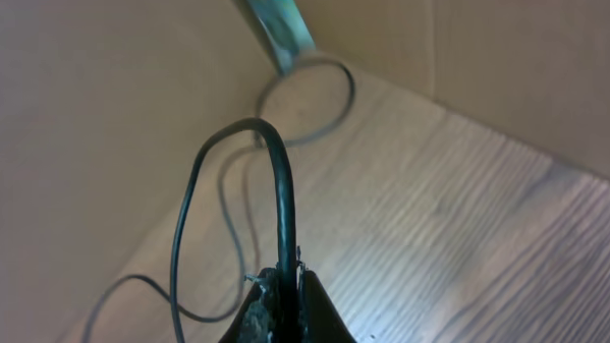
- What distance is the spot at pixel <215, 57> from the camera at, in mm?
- Approximately 436 millimeters.
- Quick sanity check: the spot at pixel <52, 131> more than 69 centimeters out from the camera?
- no
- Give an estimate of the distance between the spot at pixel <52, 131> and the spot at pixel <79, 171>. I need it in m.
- It comes to 0.060 meters.
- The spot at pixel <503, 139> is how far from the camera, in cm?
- Depth: 37.7 centimeters.
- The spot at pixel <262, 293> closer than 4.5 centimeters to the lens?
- no
